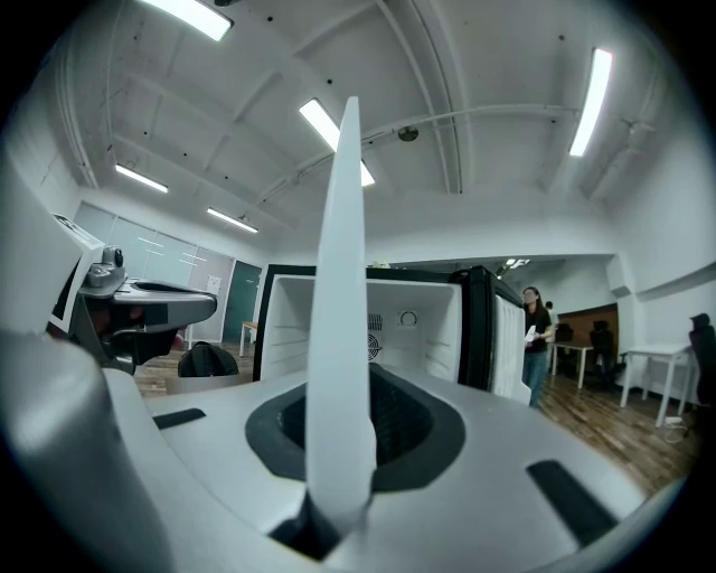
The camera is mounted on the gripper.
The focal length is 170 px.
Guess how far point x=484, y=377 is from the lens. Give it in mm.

roughly 203 millimeters

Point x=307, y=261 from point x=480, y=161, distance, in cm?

roughly 385.1 centimeters

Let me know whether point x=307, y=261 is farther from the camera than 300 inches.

no

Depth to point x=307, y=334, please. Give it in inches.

roughly 18.8 inches

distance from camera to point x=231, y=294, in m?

roughly 3.733 meters

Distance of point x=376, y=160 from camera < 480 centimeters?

yes

